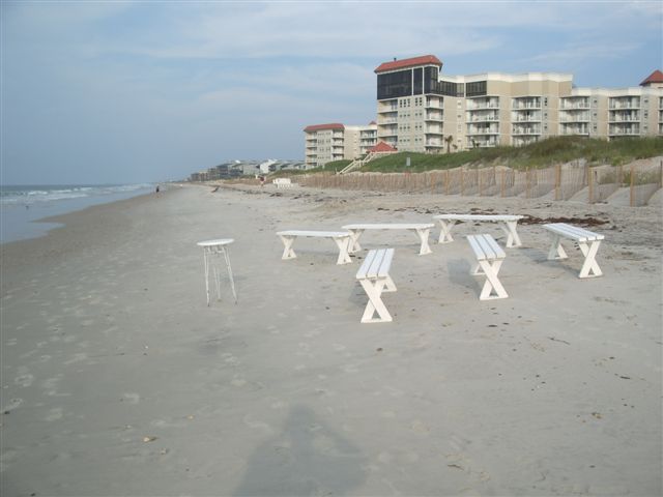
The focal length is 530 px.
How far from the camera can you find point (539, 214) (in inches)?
625

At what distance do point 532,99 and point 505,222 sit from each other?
2957 inches

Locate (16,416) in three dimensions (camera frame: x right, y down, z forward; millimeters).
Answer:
(-2442, 1303, 4070)

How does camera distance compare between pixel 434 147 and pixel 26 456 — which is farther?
pixel 434 147

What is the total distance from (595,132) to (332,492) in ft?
285

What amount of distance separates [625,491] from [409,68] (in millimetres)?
78954

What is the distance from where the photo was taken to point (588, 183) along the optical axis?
1992 centimetres

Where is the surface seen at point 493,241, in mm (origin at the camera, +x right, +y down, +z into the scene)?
(2410, -100, 7816)

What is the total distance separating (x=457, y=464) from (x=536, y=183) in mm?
21792

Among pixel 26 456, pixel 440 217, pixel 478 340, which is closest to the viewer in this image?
pixel 26 456

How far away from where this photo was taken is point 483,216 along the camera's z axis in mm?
10609

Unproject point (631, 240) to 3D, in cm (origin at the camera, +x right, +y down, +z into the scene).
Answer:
(601, -16, 1053)

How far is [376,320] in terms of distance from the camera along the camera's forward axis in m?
6.05

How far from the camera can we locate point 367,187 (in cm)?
4022

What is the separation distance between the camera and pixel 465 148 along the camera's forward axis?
7812cm

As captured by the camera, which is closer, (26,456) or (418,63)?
(26,456)

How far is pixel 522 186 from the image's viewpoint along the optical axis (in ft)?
77.5

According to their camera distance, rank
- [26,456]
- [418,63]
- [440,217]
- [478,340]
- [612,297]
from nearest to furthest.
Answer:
1. [26,456]
2. [478,340]
3. [612,297]
4. [440,217]
5. [418,63]

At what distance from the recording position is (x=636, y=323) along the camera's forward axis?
539cm

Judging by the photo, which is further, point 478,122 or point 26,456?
point 478,122

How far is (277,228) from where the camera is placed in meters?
16.4

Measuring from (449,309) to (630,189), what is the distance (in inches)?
553

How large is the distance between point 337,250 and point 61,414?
774 cm
